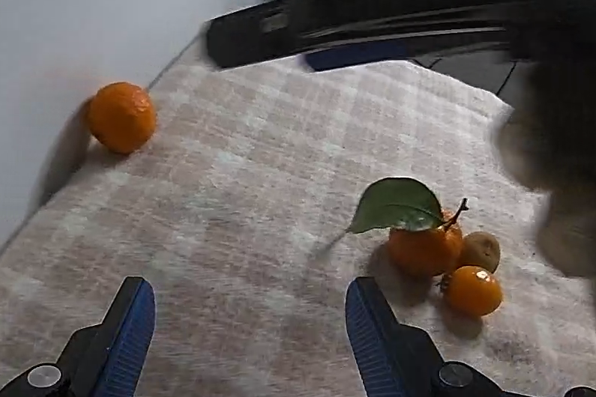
Q1. To drag a cursor across this photo from the brown kiwi at 483,249 to the lone orange at 121,118, which way would you move the mouse, right or left?
A1. left

Q2. Suppose the brown kiwi at 483,249 moved straight down the image without any sideways drift. Would it end up in the right half of the frame?
A2. yes

